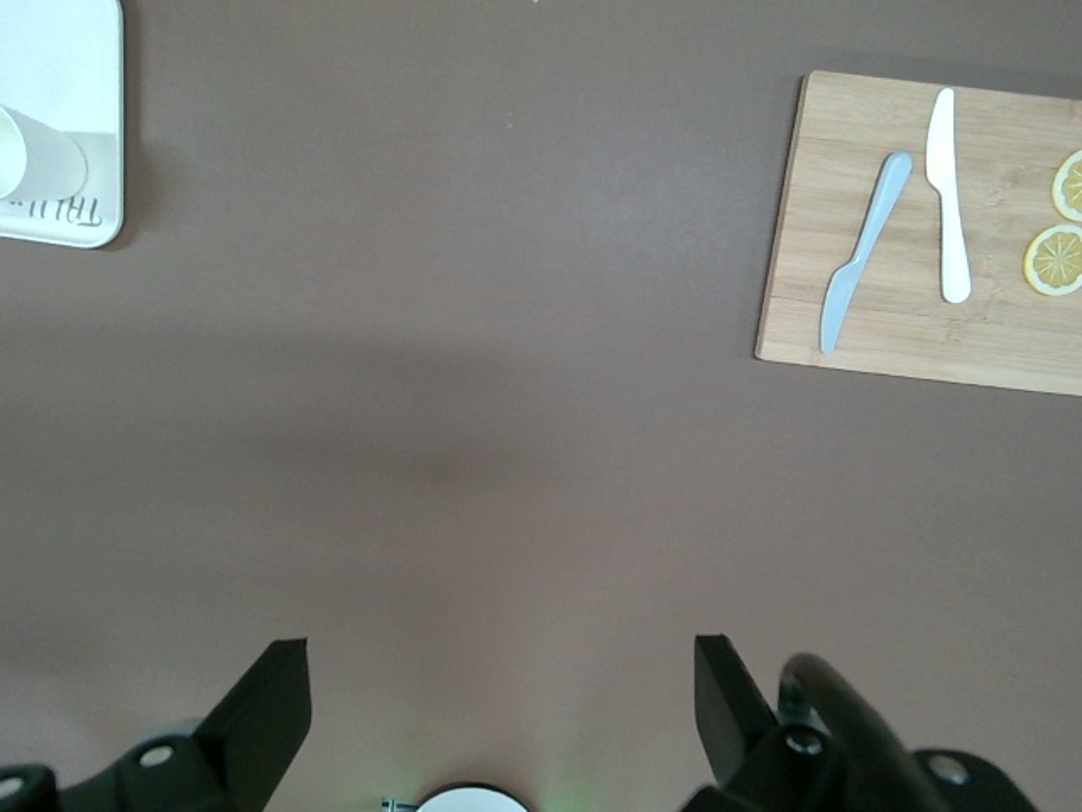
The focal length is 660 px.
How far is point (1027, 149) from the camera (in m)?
0.540
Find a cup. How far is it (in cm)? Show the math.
Location: (43, 164)
Endpoints: (43, 124), (43, 198)
Apparent size = 198 - 124 = 74 px
Real size ~ 6.1 cm
Depth = focal length * real size / apparent size = 660 * 6.1 / 74 = 54.4 cm
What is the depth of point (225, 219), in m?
0.563
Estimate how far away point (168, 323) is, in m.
0.582
